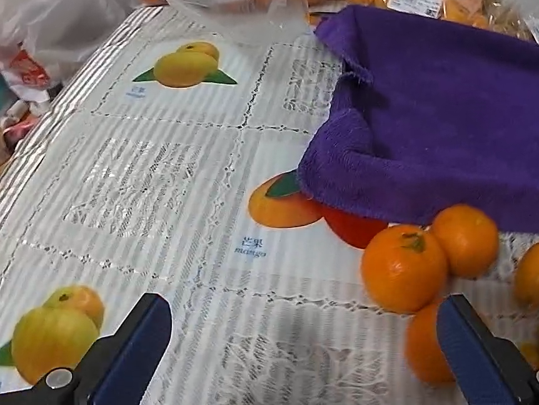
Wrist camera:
How much jaw opening does the small orange fruit at (x=402, y=268) require?
(A) 2 cm
(B) 1 cm
(C) 7 cm
(D) 4 cm
Answer:
D
